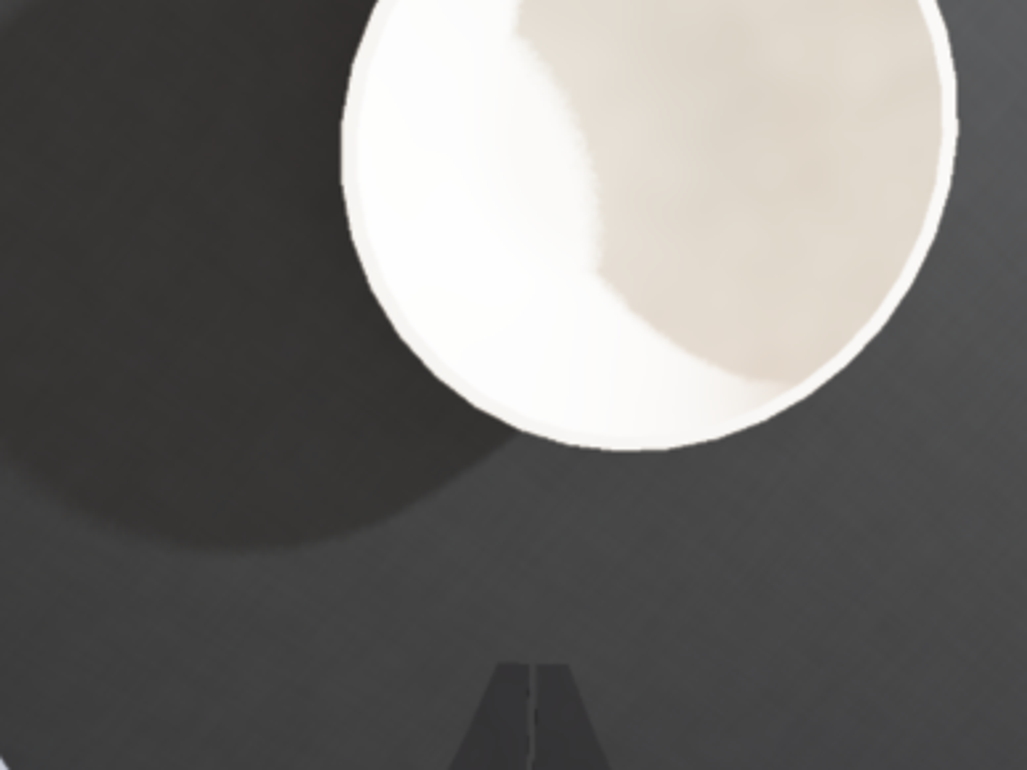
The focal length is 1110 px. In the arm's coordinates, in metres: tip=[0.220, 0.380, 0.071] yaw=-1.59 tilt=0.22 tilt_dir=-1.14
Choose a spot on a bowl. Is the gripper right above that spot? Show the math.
Bowl: pixel (649, 133)
Spot straight below the gripper: (428, 350)
Offset right in the picture: about 0.052 m
Offset up in the picture: about 0.038 m
Picture right, in the arm's axes = (cos(yaw), sin(yaw)) = (cos(-1.59), sin(-1.59)) = (-0.019, -1.000)
Picture up, in the arm's axes = (-sin(yaw), cos(yaw)) = (1.000, -0.019)
Move = offset right * picture right + offset up * picture up = 0.052 * (-0.019, -1.000) + 0.038 * (1.000, -0.019) = (0.037, -0.053) m
Goal = tip + move = (0.220, 0.380) + (0.037, -0.053) = (0.257, 0.327) m
Distance to move = sqrt(0.037^2 + (-0.053)^2) = 0.065 m
Lined up (within 0.02 m)? 0.065 >= 0.02, so no
